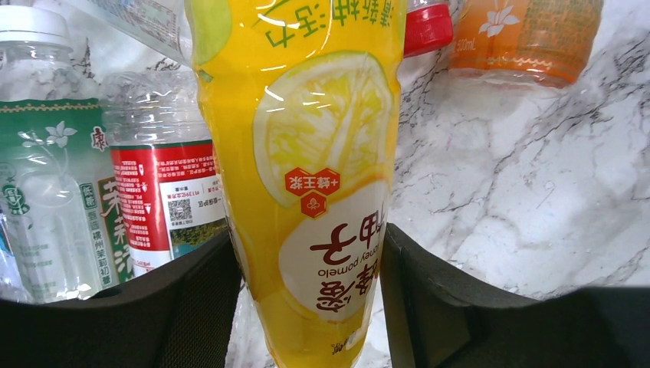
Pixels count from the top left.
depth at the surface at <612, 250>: 23.5 cm
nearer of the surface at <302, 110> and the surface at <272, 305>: the surface at <302, 110>
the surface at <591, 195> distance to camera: 22.6 cm
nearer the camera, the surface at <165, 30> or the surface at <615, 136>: the surface at <165, 30>
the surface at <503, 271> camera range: 23.8 cm
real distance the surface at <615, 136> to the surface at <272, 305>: 24.4 cm
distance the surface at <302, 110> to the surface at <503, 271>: 22.0 cm
